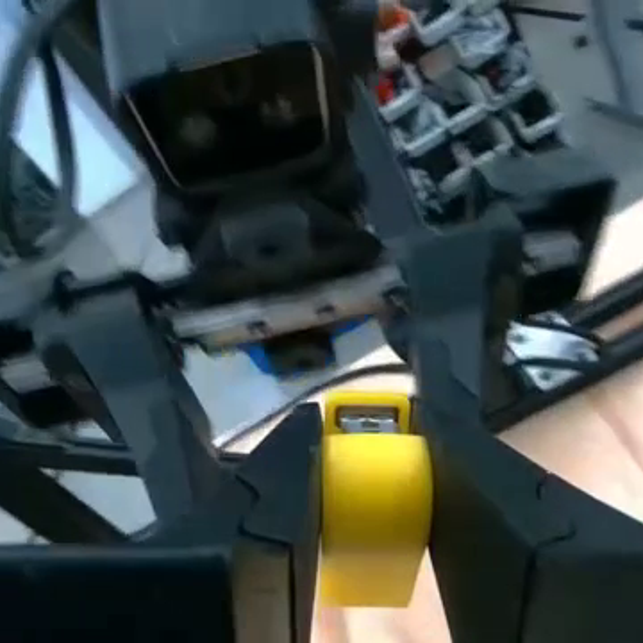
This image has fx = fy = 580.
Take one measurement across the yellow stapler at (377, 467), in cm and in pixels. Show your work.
True span ~ 4.0 cm
Edge pixels: (373, 605), (380, 387)
Span in the image = sqrt((380 - 373)**2 + (605 - 387)**2) = 218 px
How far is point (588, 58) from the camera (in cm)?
293.7
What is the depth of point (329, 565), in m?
0.096
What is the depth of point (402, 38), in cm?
187.1
